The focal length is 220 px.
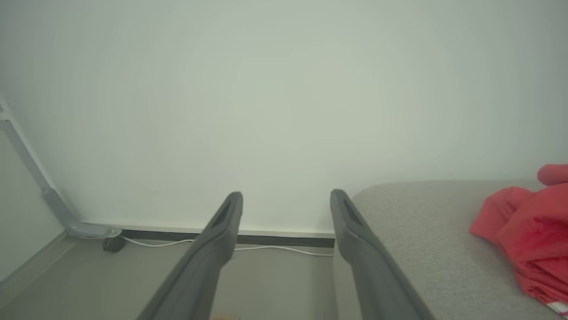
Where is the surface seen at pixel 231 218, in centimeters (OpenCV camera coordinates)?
(-2.2, 1.7, 9.0)

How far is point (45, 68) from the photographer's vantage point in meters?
0.53

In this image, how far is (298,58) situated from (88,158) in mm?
696

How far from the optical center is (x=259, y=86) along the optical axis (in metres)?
0.51

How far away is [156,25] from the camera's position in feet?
1.50

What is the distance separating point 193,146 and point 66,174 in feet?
1.63

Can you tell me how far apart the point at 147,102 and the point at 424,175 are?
2.480 feet

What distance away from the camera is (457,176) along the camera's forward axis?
0.58 metres

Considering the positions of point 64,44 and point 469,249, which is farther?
point 64,44

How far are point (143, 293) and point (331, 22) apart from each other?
851 mm

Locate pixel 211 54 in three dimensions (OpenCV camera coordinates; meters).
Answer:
(-0.159, -0.272, 0.480)

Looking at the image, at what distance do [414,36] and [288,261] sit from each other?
675 millimetres

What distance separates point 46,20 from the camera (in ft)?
1.52

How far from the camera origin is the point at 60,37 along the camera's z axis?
484mm

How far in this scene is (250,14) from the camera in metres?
0.43

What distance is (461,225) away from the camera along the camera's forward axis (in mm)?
301

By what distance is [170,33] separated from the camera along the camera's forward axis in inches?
18.28

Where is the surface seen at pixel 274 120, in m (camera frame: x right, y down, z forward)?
(-0.023, -0.142, 0.548)

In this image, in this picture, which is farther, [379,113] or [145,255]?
[145,255]

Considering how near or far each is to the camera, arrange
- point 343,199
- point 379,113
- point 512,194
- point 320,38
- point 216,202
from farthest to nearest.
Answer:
point 216,202, point 379,113, point 320,38, point 512,194, point 343,199

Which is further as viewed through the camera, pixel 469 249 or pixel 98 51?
pixel 98 51

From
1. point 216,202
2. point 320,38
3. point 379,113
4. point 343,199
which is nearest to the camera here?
point 343,199

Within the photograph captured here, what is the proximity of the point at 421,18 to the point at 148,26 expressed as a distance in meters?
0.56
